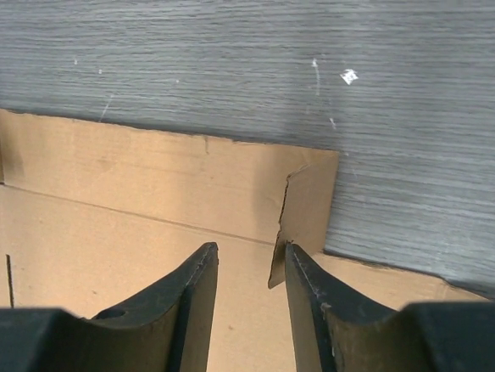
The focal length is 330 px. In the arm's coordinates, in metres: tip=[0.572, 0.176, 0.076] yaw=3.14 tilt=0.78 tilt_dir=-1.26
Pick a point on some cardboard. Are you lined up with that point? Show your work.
Cardboard: at (89, 238)
Spot straight below the gripper: (275, 225)
Gap right in the picture ≈ -0.143 m
Gap up in the picture ≈ -0.017 m
Picture right, in the arm's axes = (cos(yaw), sin(yaw)) = (cos(3.14), sin(3.14)) = (-1.000, 0.002)
Picture up, in the arm's axes = (-sin(yaw), cos(yaw)) = (-0.002, -1.000)
Move = gap right × picture right + gap up × picture up = -0.143 × (-1.000, 0.002) + (-0.017) × (-0.002, -1.000) = (0.143, 0.017) m
Goal = tip + move = (0.572, 0.176) + (0.143, 0.017) = (0.715, 0.193) m
Length of the move = √(0.143² + 0.017²) = 0.144 m
Lined up (within 0.02 m)? 0.144 ≥ 0.02, so no
